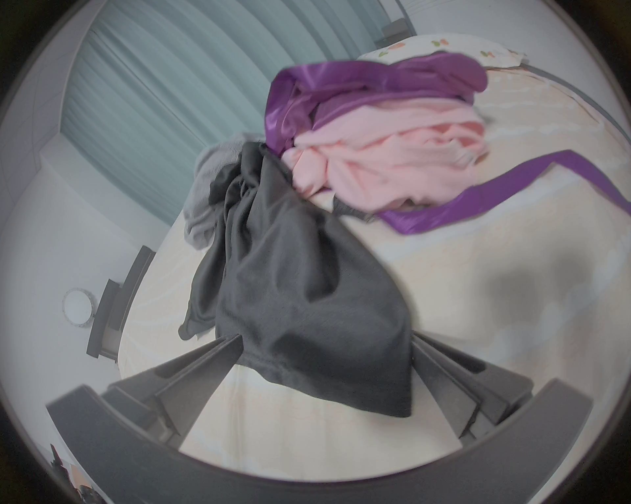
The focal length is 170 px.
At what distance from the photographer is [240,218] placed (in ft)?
0.522

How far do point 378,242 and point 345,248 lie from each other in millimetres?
25

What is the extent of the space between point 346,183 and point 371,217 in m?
0.035

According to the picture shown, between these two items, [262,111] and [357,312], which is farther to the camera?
[262,111]

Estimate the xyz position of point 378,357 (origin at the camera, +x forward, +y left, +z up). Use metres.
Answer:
(0.074, -0.032, -0.053)

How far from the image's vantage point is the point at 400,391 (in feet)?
0.204

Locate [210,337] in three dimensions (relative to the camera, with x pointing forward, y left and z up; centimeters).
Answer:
(16.3, 11.9, -9.7)

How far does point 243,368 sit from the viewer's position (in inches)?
4.68

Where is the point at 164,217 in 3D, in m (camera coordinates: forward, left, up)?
(1.988, 2.230, 0.513)

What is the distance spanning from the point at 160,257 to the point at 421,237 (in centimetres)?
102.8

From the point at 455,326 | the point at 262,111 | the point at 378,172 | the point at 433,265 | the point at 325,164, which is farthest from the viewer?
the point at 262,111

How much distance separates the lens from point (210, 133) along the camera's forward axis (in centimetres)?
111.6

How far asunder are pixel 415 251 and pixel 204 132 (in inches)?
68.65

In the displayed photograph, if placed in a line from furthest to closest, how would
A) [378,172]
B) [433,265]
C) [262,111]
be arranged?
1. [262,111]
2. [378,172]
3. [433,265]

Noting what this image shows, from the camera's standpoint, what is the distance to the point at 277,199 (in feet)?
0.483

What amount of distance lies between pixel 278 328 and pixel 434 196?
0.439ft

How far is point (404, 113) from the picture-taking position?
9.8 cm

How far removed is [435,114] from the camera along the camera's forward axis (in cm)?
9.0

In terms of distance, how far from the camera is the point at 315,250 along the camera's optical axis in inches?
4.53

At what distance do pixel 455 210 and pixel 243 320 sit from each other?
172mm

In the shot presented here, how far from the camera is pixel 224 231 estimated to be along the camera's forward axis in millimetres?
225

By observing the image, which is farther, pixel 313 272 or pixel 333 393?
pixel 313 272
